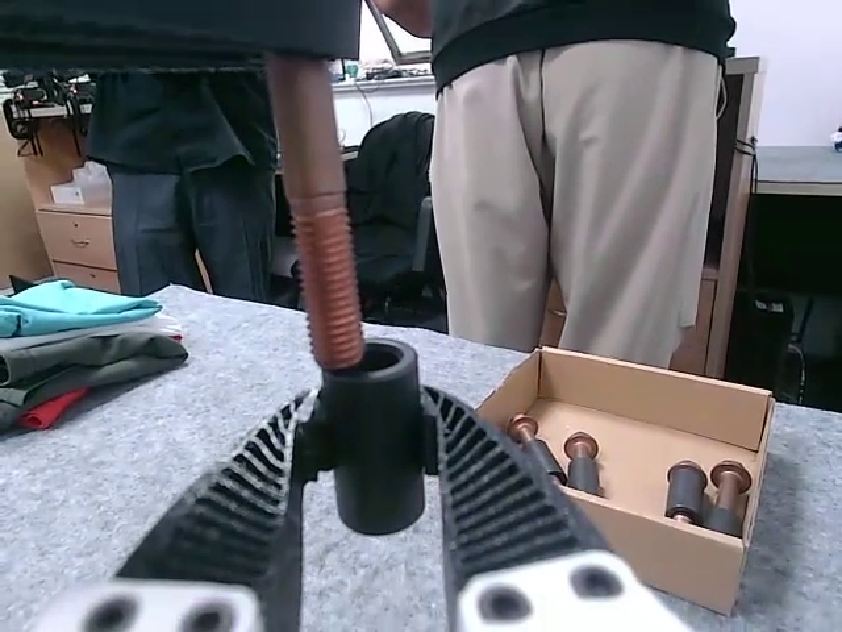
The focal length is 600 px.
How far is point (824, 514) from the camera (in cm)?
32.0
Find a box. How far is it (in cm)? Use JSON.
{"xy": [645, 527], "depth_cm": 27.2}
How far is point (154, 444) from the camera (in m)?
0.43
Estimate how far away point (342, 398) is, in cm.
11.9
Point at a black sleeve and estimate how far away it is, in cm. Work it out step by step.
Position in the image: (378, 436)
Edges: (367, 341), (367, 533)
Size in the image = 533 - 341 = 192 px
Real size ≈ 4.2 cm
Depth = focal length × real size / size in the image = 600 × 4.2 / 192 = 13.1 cm
